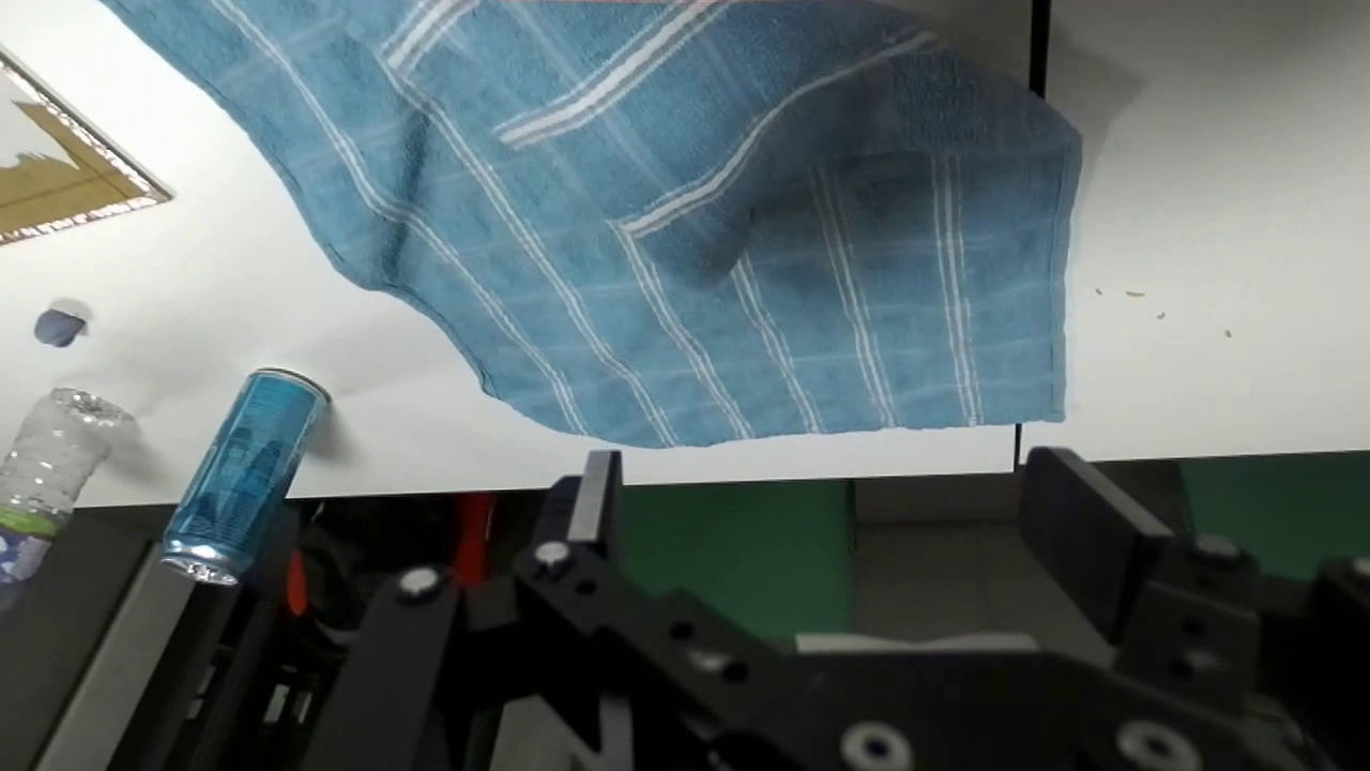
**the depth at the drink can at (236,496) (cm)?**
About 55.3 cm.

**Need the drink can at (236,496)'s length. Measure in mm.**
around 170 mm

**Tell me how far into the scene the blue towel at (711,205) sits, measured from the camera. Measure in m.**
Depth: 0.320 m.

